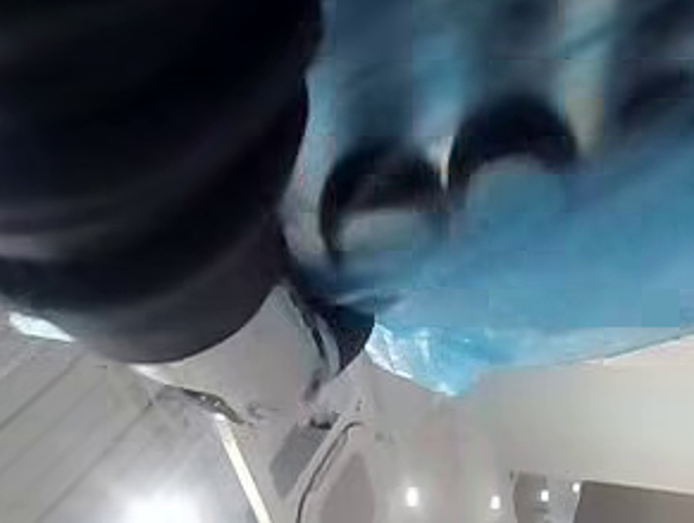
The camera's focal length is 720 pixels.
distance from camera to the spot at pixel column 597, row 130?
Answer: About 7.0 cm.
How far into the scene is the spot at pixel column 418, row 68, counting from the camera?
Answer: That's 7.5 cm.
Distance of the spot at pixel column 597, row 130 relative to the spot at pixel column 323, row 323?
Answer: Best guess: 5.0 cm.
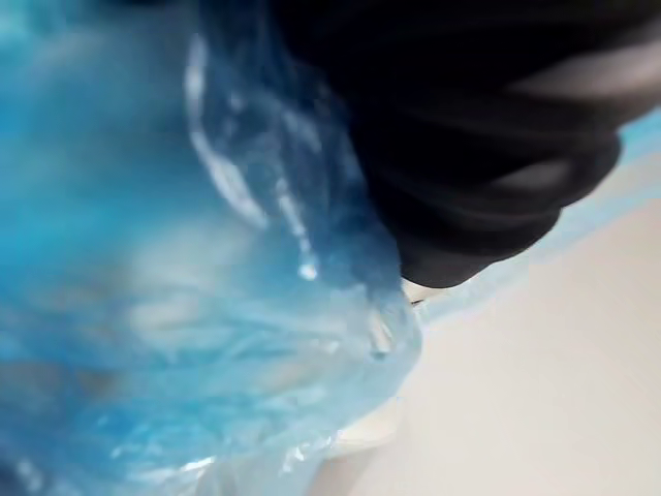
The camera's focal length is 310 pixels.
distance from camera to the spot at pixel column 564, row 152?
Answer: About 7.0 cm.
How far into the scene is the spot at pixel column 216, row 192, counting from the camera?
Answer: That's 9.8 cm.
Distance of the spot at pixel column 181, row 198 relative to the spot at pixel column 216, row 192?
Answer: Best guess: 1.3 cm.
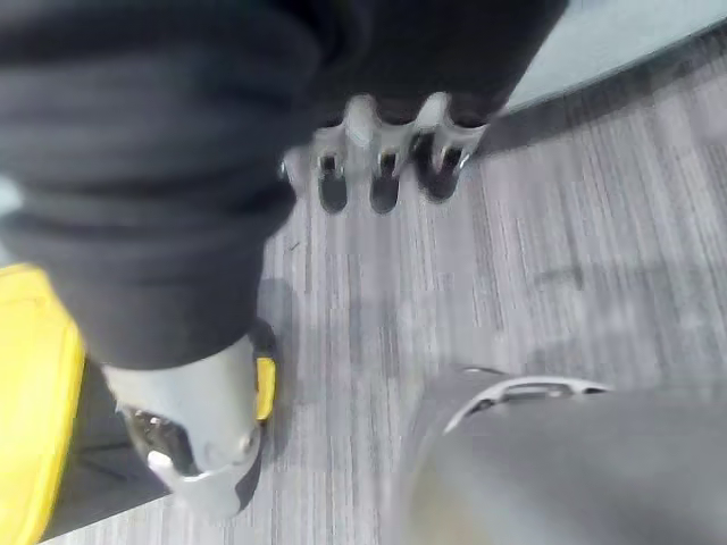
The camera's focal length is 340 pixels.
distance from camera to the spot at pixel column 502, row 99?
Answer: About 8.9 cm.
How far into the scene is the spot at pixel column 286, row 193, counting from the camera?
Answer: That's 6.0 cm.
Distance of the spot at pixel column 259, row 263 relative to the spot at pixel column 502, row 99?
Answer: Best guess: 7.6 cm.
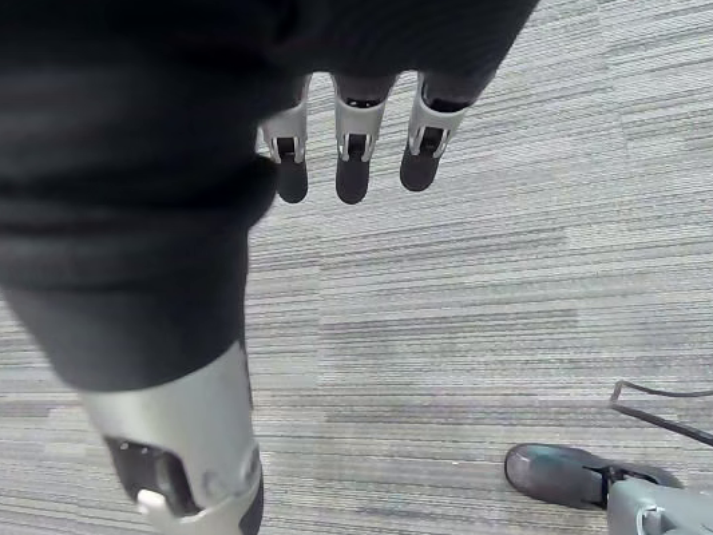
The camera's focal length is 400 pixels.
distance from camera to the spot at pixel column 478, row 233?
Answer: About 65.8 cm.
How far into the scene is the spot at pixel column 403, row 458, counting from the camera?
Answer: That's 57.9 cm.
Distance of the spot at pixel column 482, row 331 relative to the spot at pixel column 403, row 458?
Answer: Best guess: 21.7 cm.
